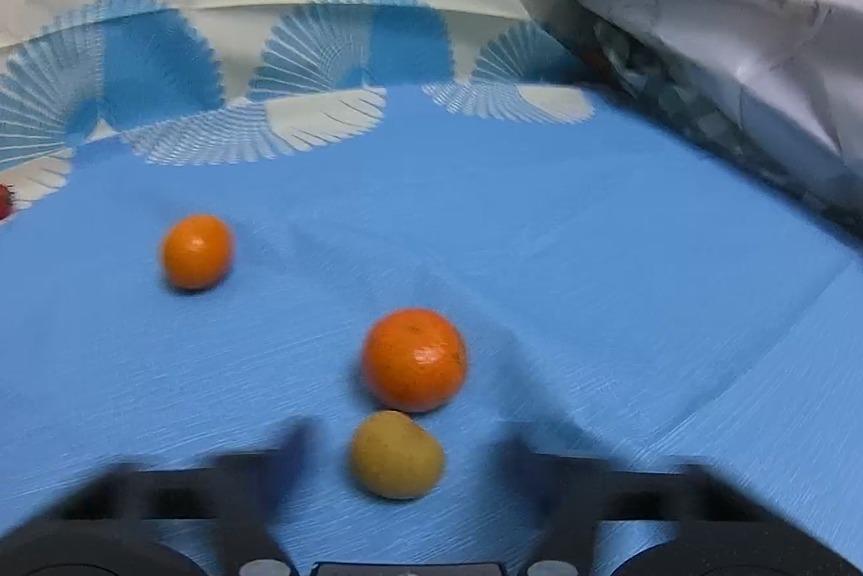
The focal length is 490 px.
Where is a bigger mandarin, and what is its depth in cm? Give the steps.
Position in the image: (415, 359)
Edges: (361, 360), (468, 360)
Span in pixels = 468 - 361 = 107 px
True span ≈ 3.6 cm
Distance = focal length × true span / span in pixels = 490 × 3.6 / 107 = 16.5 cm
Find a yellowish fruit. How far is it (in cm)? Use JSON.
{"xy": [396, 455], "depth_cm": 13.6}
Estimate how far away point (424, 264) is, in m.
0.241
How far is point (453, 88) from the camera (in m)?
0.519
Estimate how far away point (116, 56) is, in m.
0.360
